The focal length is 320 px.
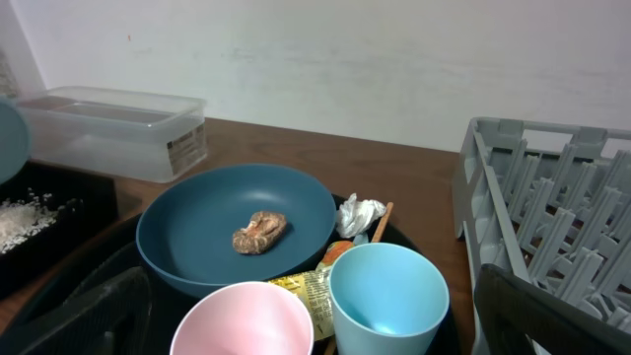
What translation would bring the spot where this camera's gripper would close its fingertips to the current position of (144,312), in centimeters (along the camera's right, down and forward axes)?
(-4.7, 0.3, -0.6)

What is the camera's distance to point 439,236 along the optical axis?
383 mm

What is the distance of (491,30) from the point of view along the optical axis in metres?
0.480

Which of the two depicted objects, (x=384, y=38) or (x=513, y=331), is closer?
(x=513, y=331)

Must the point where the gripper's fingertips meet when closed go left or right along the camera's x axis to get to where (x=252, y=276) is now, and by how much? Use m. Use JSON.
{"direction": "left", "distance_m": 0.059}

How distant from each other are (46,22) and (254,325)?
0.971 meters

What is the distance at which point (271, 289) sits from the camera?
8.10 inches

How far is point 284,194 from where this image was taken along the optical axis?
0.410 metres

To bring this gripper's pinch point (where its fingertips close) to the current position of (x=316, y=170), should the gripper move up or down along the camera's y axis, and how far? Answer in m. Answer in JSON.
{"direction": "up", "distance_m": 0.045}

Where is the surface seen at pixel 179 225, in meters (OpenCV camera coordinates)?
(-0.152, 0.056, 0.366)

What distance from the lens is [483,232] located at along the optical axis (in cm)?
29.3

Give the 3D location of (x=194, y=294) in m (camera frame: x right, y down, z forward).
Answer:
(-0.097, 0.097, 0.261)

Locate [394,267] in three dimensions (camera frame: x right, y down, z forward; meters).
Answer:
(0.063, 0.070, 0.243)

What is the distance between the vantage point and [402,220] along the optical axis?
409 millimetres

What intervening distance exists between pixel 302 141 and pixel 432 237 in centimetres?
32.6

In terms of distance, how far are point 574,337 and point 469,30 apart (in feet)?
1.753

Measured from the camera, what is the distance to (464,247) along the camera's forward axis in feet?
1.200

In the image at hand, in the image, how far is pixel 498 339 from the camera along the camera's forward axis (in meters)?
0.084

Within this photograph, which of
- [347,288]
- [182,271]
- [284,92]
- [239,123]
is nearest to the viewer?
[347,288]

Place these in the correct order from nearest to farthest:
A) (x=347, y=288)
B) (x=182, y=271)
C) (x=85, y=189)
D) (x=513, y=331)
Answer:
(x=513, y=331) < (x=347, y=288) < (x=182, y=271) < (x=85, y=189)

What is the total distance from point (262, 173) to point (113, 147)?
0.765 ft

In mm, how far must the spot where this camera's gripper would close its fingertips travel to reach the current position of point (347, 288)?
161

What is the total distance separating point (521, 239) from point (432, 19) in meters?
0.354

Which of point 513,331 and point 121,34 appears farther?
point 121,34

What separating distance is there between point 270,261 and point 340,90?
1.259 ft

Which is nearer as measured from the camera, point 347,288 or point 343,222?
point 347,288

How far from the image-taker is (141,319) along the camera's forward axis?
87 millimetres
